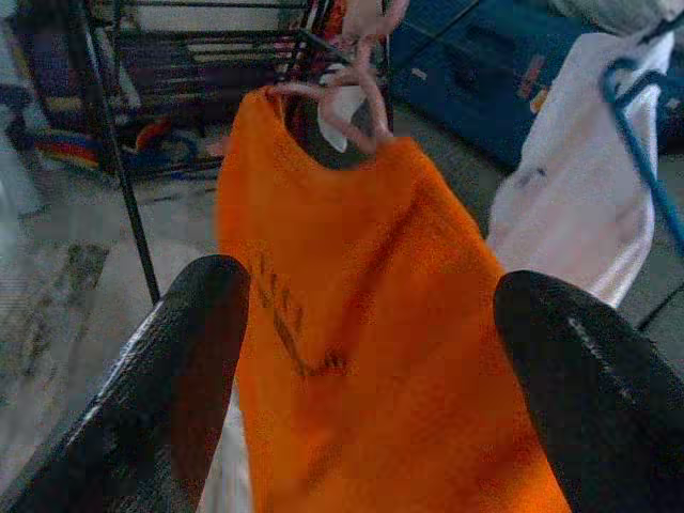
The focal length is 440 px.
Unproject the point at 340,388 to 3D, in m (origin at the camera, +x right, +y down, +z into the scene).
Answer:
(-0.002, 0.055, 0.184)

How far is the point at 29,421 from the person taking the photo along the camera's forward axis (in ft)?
2.53

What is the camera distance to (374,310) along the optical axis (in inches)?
5.88

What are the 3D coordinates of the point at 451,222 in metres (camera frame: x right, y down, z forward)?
(0.029, -0.009, 0.119)

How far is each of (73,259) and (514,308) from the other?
1.15 meters

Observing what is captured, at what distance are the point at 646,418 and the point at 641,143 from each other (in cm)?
46.6

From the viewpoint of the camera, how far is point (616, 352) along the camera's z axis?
0.215 feet

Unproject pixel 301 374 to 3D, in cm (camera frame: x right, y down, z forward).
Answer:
(-2.1, 5.7, 21.0)

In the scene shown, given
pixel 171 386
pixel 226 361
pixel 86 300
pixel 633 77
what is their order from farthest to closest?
pixel 86 300 → pixel 633 77 → pixel 226 361 → pixel 171 386

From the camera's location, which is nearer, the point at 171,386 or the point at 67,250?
the point at 171,386

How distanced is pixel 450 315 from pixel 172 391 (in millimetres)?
80

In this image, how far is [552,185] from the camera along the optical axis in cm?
50.5

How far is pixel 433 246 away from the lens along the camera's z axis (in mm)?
124

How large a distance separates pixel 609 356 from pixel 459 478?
0.07m

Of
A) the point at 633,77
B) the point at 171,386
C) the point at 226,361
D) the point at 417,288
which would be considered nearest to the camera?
the point at 171,386

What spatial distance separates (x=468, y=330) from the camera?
4.53 inches

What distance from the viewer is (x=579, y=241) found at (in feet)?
1.55

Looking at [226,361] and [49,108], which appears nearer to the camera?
[226,361]

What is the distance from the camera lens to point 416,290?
0.13 meters

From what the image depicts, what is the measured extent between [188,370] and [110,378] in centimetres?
1.0

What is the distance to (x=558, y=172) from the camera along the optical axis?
0.50 m

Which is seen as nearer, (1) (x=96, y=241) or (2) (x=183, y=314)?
(2) (x=183, y=314)
